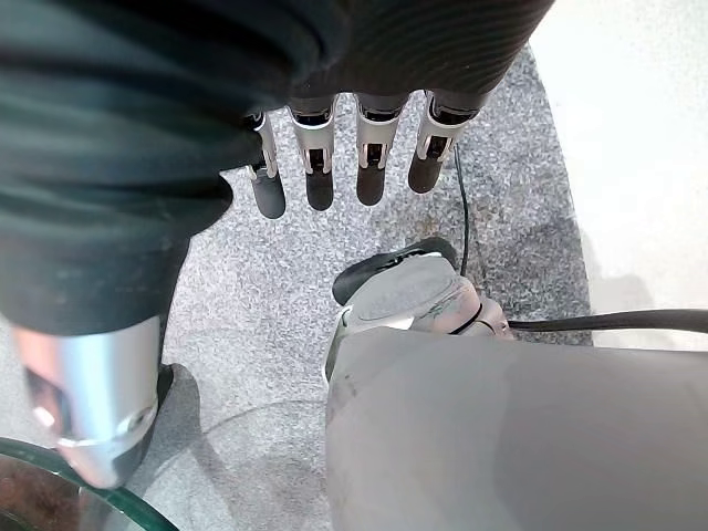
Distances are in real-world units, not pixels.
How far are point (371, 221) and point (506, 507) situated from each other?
20.77 inches

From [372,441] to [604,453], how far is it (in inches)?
2.15

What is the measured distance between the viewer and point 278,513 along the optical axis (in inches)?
27.03

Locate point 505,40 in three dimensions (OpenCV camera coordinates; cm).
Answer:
(2.8, -4.1, 6.0)

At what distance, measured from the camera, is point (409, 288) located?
21.3cm

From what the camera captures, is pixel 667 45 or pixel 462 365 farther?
pixel 667 45

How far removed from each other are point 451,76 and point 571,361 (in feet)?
0.26

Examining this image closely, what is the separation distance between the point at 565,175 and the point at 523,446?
57.5cm

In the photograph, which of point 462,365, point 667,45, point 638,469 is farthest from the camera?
point 667,45

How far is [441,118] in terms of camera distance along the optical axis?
0.364ft

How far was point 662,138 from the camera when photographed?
0.52m

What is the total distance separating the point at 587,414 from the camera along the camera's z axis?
0.255 ft

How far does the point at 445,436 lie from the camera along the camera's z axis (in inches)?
3.44

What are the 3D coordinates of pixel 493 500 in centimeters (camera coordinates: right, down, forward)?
(3.0, 4.1, 6.7)

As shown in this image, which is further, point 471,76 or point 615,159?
point 615,159

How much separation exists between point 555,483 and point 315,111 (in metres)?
0.11

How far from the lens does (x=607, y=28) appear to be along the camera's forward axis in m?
0.50

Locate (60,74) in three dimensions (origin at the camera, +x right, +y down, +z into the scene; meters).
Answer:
(-0.026, -0.020, 0.033)

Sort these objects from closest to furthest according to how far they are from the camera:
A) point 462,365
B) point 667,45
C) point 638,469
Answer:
point 638,469 < point 462,365 < point 667,45

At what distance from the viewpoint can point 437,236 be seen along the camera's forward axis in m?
0.56

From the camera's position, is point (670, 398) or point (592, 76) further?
point (592, 76)

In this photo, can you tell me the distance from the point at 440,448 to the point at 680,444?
0.04m

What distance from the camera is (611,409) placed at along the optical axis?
0.08 meters
